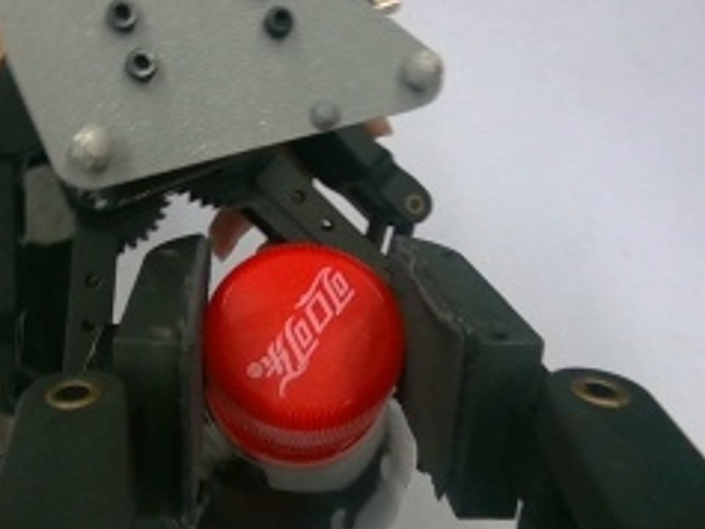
How far does the surface at (313,16) lie from the point of view of this shot? I need it in m. Answer in a sentence.
The surface at (313,16) appears at a camera distance of 0.083 m.

How far does the surface at (465,108) lie from the point of view of this shot? I need it in m. Answer in a sentence.
The surface at (465,108) appears at a camera distance of 0.386 m.

How far does the surface at (185,90) lie from the point of view of this shot? I need it in m. Answer in a sentence.
The surface at (185,90) appears at a camera distance of 0.081 m.

How far does the surface at (409,286) lie from the point of view of this shot? I need it in m. Answer in a sentence.
The surface at (409,286) appears at a camera distance of 0.095 m.

How far does the surface at (501,248) lie from the point of view of this shot? I need it in m. Answer in a sentence.
The surface at (501,248) appears at a camera distance of 0.343 m.

How far does the surface at (530,4) lie from the point of view of this shot? I need it in m. Answer in a sentence.
The surface at (530,4) appears at a camera distance of 0.433 m.

how far is it the surface at (465,108) to the surface at (409,286)
I need it in m. Answer in a sentence.
A straight line from the surface at (465,108) to the surface at (409,286) would be 0.311 m long.

